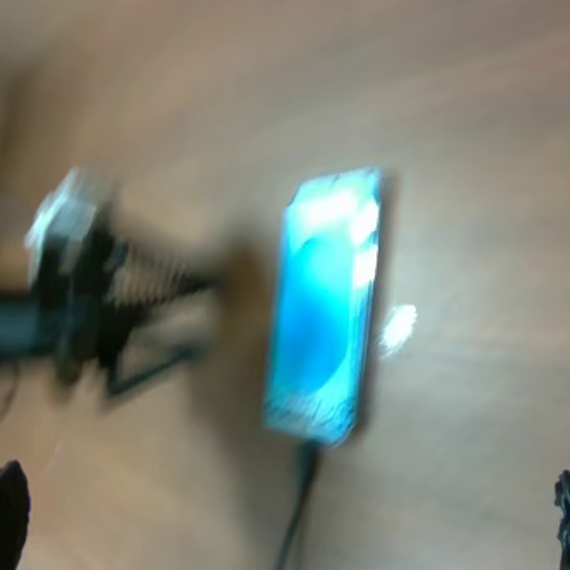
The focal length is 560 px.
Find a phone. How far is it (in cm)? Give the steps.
Position in the image: (332, 211)
Endpoints: (309, 439), (338, 173)
Span in the image = sqrt((338 - 309)^2 + (439 - 173)^2) = 268 px
Real span ≈ 15.7 cm
Distance = focal length * real span / span in the image = 560 * 15.7 / 268 = 32.8 cm
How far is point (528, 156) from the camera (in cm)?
25.4
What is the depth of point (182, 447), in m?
0.412
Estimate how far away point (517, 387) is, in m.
0.242
